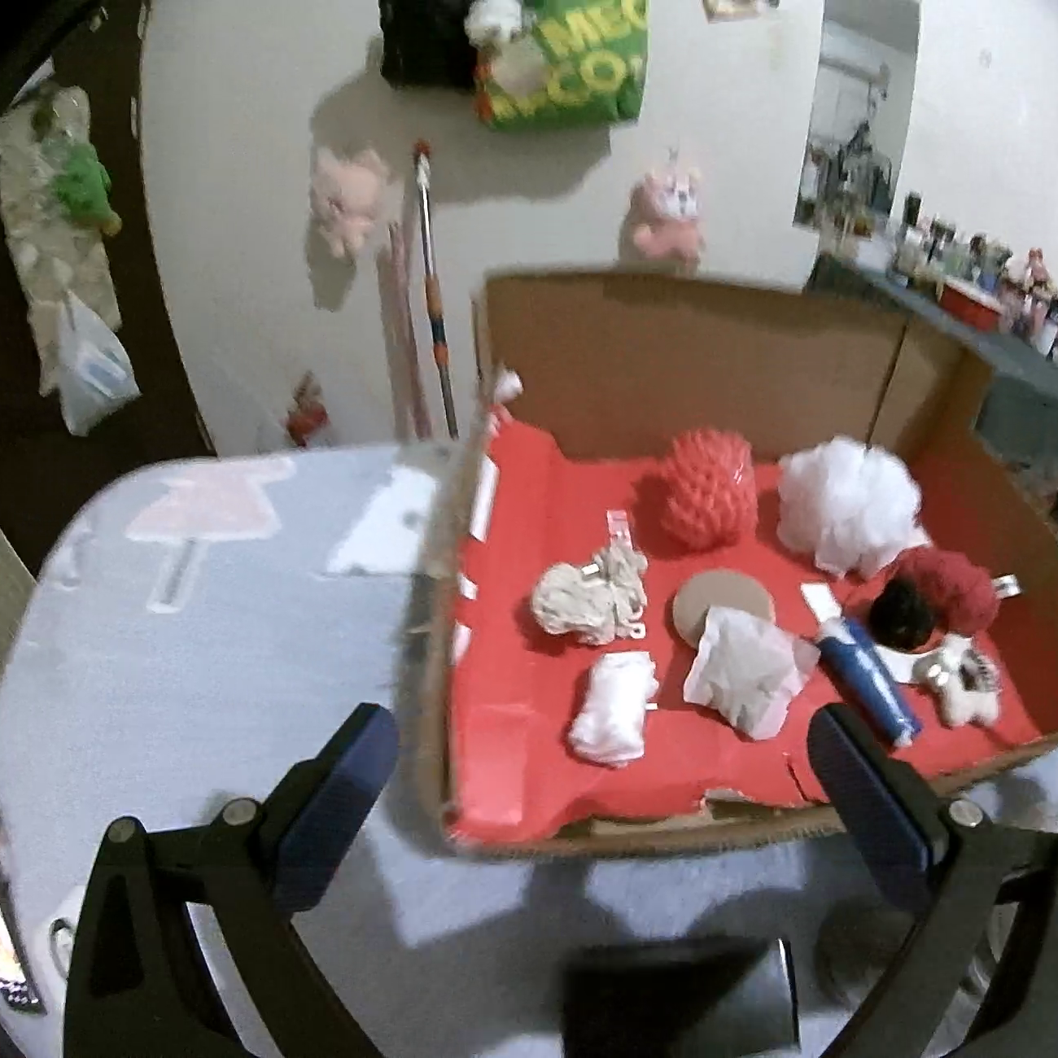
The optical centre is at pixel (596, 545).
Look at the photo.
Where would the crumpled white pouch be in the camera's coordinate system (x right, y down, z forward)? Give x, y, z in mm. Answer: 64, 49, 215
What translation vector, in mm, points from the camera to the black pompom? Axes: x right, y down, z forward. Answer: 166, 28, 237
